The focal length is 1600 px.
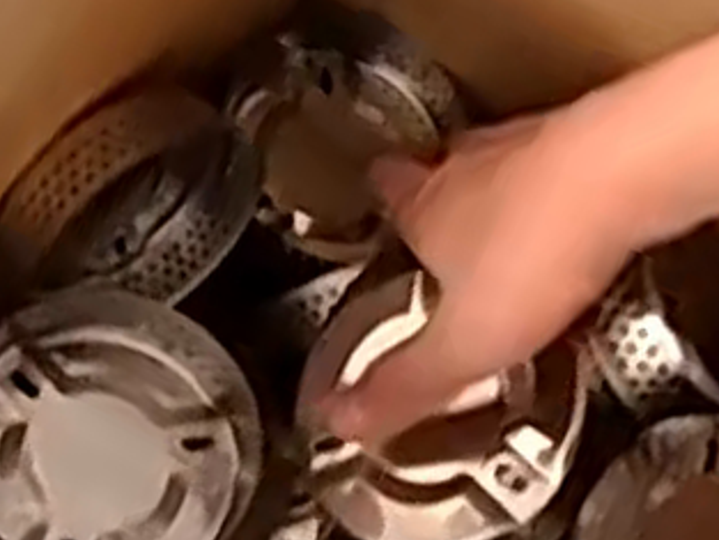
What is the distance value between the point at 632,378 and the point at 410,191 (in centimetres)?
9.7

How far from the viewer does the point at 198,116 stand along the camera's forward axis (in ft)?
1.861

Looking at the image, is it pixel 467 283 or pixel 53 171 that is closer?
pixel 467 283

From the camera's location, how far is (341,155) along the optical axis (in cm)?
69.1

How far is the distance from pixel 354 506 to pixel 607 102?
0.183 meters

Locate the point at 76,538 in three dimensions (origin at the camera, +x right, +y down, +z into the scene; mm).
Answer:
(-97, 92, 542)

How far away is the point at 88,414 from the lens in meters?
0.566

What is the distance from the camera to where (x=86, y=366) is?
0.585 meters

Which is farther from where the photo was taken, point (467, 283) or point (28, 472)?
point (28, 472)

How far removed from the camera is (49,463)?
21.76 inches

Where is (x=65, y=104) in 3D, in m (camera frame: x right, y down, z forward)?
(-0.095, -0.054, 0.515)

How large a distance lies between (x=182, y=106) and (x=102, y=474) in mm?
133

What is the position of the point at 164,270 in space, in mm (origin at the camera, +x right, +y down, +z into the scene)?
(-78, 0, 640)

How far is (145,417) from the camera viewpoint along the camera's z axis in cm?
57.5

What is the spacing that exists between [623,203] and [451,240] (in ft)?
0.245

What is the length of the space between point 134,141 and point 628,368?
18.5cm

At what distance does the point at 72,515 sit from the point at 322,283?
142mm

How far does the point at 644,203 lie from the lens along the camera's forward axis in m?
0.415

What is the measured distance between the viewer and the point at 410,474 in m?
0.538

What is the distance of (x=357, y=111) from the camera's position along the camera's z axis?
69.3 centimetres
